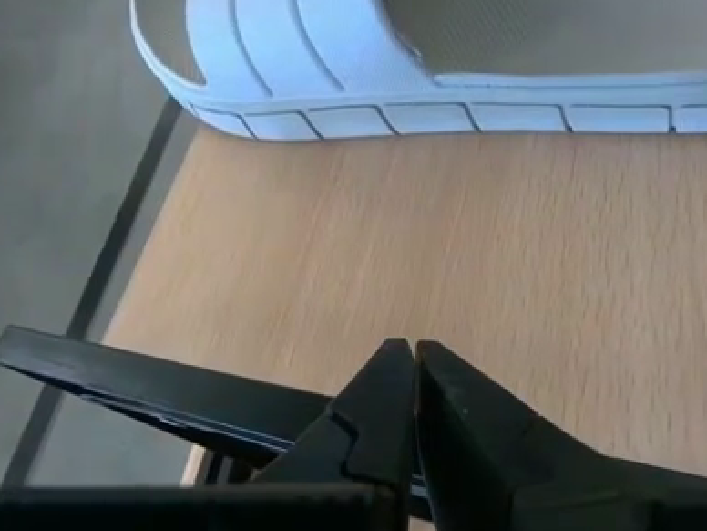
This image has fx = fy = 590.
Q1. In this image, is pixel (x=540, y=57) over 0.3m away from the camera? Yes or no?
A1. No

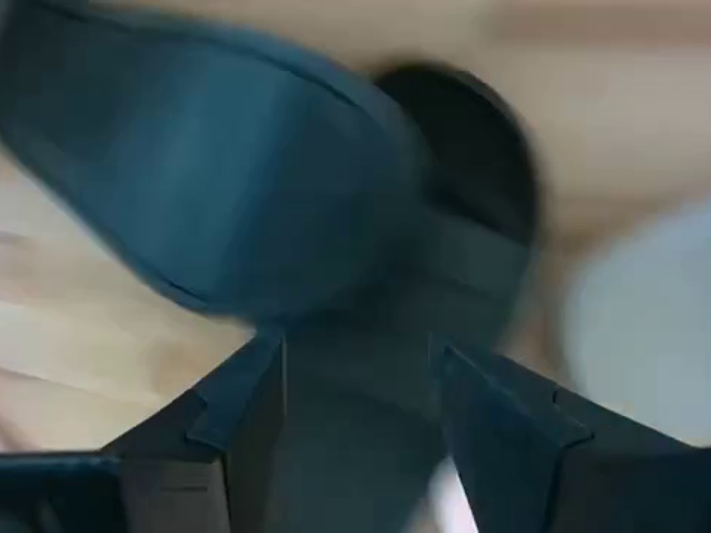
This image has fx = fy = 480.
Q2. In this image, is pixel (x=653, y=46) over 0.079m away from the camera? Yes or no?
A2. Yes

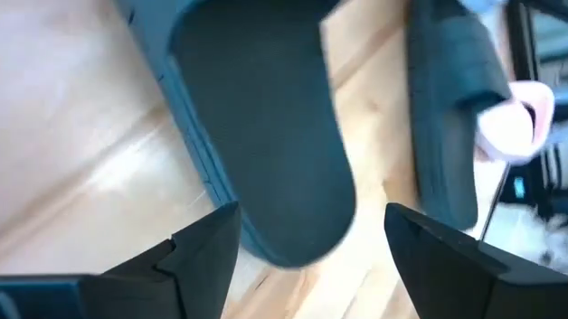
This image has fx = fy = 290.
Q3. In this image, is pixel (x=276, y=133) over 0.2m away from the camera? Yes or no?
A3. No

